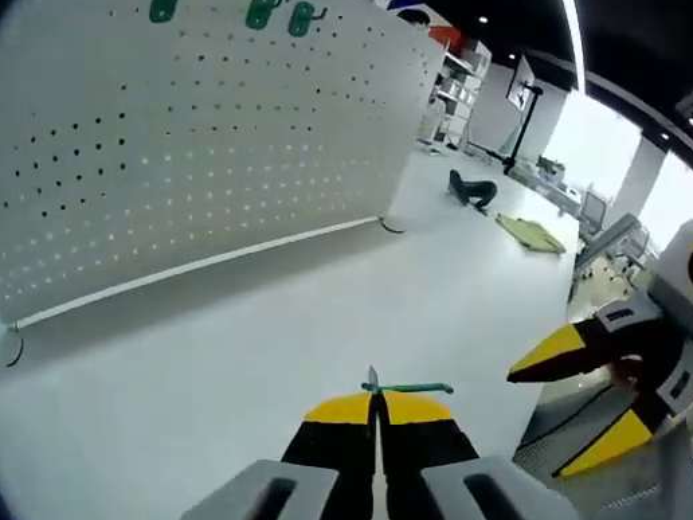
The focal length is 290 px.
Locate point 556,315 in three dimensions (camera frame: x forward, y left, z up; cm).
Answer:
(44.8, -41.8, -11.2)

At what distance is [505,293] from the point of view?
1.539 ft

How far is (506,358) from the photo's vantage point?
0.33 meters

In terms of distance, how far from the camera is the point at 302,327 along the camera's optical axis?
31.4cm

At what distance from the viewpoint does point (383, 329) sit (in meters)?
0.34

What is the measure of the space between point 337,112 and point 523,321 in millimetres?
444

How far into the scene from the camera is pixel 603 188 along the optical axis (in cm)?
339.8

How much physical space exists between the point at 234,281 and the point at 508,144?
2095mm

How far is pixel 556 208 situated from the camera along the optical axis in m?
1.37

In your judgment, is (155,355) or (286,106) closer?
(155,355)

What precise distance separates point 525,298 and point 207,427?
0.55m

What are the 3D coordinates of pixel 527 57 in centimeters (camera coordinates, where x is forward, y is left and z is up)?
(343.8, -323.3, 379.7)

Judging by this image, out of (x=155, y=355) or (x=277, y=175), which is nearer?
(x=155, y=355)

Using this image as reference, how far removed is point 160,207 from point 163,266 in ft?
0.27

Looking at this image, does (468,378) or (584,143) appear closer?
(468,378)

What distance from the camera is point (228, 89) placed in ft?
0.78

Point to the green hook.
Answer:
(408, 387)

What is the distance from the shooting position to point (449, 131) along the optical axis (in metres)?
4.01

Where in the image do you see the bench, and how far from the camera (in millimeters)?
(337,293), 373 millimeters
